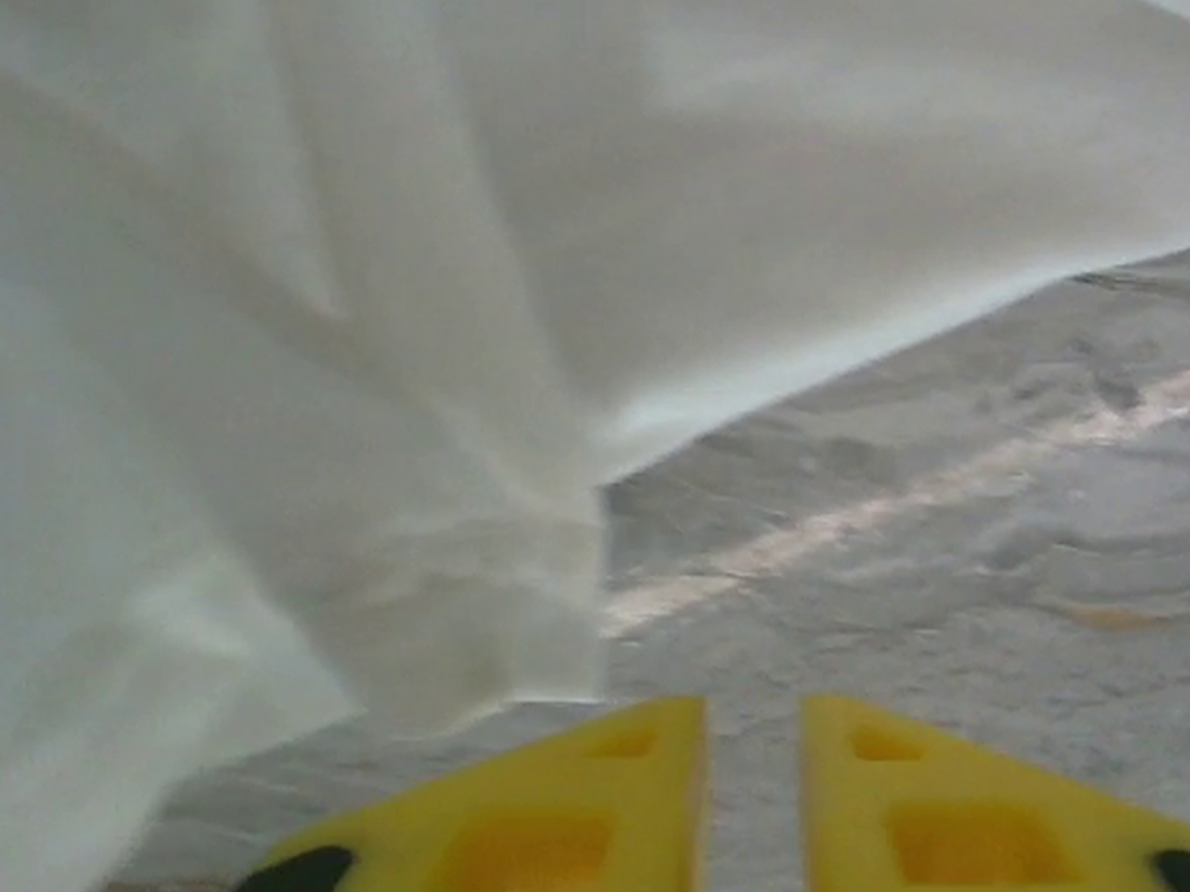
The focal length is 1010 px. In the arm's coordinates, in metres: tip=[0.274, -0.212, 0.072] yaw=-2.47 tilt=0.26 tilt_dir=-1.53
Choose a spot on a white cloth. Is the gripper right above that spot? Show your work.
White cloth: at (412, 137)
Spot straight below the gripper: (691, 520)
Offset right in the picture ≈ -0.035 m
Offset up in the picture ≈ 0.056 m
Picture right, in the arm's axes = (cos(yaw), sin(yaw)) = (cos(-2.47), sin(-2.47)) = (-0.783, -0.622)
Picture up, in the arm's axes = (-sin(yaw), cos(yaw)) = (0.622, -0.783)
Move = offset right · picture right + offset up · picture up = -0.035 · (-0.783, -0.622) + 0.056 · (0.622, -0.783) = (0.062, -0.022) m
Target = tip + move = (0.274, -0.212) + (0.062, -0.022) = (0.336, -0.234) m
Distance to move = √(0.062² + (-0.022)²) = 0.066 m
Lined up (within 0.02 m)? 0.066 ≥ 0.02, so no
